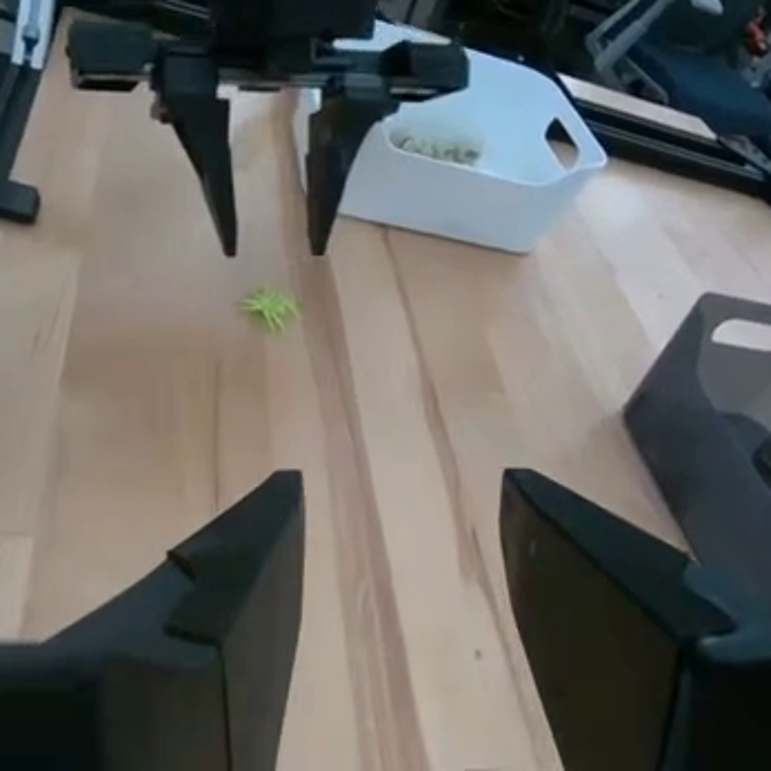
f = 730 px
Question: Teleop check — nudging the hand 18 cm forward, would it still be short of the lime-green spider?
Answer: Yes

